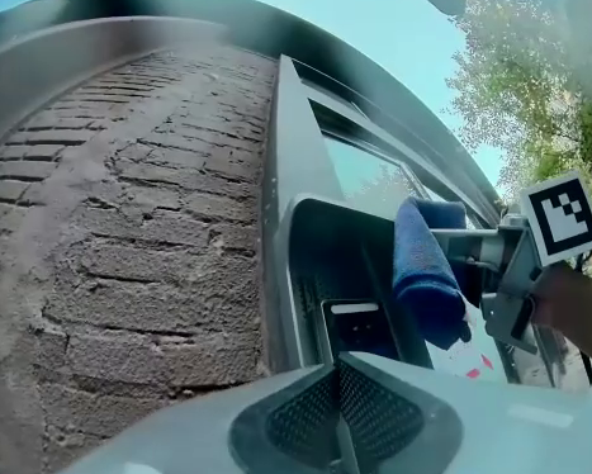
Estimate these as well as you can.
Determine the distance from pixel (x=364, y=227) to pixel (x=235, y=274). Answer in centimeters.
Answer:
21 cm.
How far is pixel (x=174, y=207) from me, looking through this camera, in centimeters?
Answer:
33 cm.
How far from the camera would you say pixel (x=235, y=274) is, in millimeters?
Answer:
294 mm.
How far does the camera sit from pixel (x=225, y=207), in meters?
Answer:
0.37 m.
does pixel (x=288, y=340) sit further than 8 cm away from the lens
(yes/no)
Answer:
Yes.
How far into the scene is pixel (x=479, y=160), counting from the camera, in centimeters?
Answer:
234 cm.
